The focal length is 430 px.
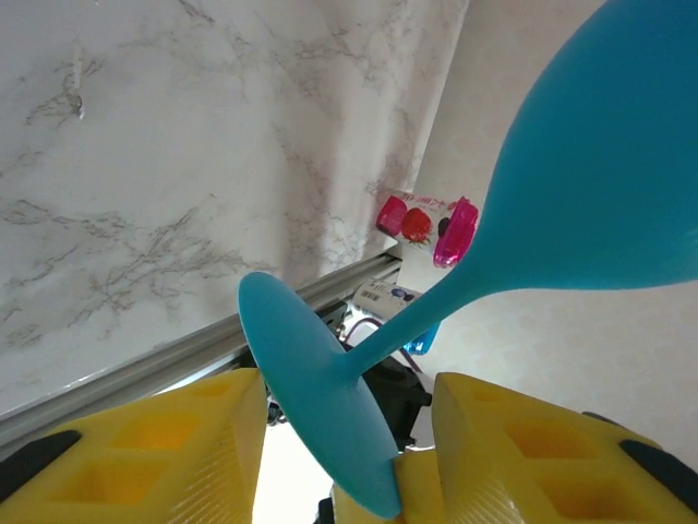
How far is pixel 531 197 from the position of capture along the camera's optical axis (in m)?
0.102

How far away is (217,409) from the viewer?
7.1cm

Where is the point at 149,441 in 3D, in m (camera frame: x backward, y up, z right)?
(-0.071, -0.030, -0.033)

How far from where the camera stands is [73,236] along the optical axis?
21.0 cm

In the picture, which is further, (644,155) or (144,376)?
(144,376)

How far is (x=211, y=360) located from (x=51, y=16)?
0.258 meters

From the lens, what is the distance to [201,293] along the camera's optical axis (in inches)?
12.28

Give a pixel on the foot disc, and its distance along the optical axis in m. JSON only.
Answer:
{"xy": [311, 382], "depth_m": 0.101}

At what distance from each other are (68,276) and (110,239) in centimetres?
2.8

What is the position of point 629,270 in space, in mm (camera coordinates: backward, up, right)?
(-96, -2, 64)

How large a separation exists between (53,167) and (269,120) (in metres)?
0.152

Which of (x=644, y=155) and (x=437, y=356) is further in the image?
(x=437, y=356)

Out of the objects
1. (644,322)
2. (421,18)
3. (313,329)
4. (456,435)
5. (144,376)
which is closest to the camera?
(456,435)

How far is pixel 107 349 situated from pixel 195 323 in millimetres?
71

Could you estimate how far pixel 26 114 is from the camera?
0.174m

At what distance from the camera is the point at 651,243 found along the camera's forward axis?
91 mm

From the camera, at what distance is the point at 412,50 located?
475 millimetres

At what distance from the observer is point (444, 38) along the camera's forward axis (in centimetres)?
54.6
